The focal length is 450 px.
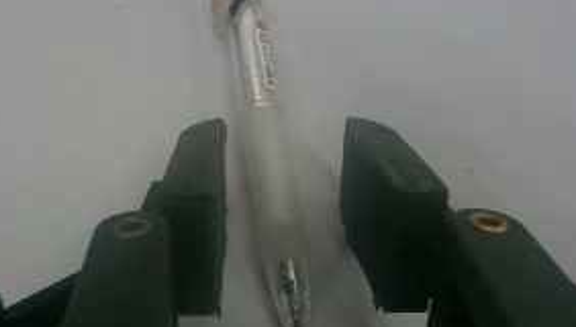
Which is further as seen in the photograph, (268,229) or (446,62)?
(446,62)

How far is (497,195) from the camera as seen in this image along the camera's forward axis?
0.380ft

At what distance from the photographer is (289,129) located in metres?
0.120

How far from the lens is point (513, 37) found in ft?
0.462

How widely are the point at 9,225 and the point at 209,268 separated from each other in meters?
0.060

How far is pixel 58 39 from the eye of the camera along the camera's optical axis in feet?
0.418

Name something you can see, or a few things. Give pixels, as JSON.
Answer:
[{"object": "clear pen", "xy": [260, 107]}]

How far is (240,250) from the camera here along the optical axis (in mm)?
104

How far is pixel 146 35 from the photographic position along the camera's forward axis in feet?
0.429

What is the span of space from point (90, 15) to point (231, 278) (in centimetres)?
9.3

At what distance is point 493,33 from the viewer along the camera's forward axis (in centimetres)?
14.1

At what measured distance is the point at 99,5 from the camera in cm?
13.5

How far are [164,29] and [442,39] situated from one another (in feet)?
0.277

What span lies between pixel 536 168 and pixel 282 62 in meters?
0.073

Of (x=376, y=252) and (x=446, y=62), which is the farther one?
(x=446, y=62)

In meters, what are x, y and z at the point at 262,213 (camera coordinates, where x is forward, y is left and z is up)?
(0.098, 0.006, -0.011)

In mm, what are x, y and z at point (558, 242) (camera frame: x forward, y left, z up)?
(112, -65, -19)

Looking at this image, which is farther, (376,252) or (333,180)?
(333,180)
